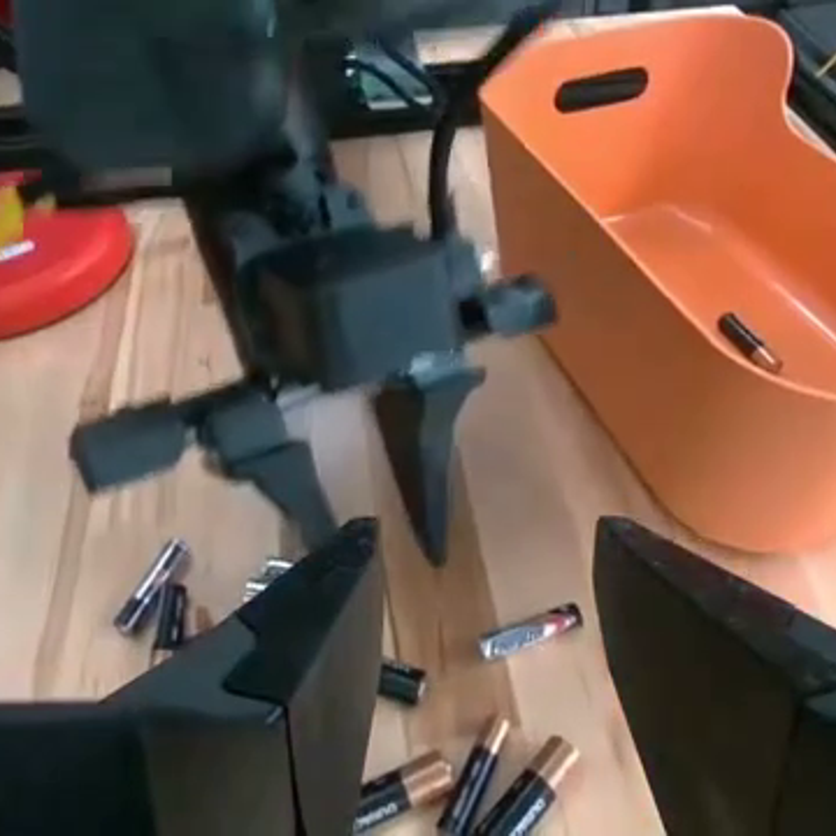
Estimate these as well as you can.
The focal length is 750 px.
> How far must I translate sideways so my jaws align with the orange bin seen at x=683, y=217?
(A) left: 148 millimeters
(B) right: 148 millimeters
(B) right: 148 millimeters
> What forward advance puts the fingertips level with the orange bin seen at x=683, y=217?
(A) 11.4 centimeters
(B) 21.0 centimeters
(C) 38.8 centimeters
(C) 38.8 centimeters
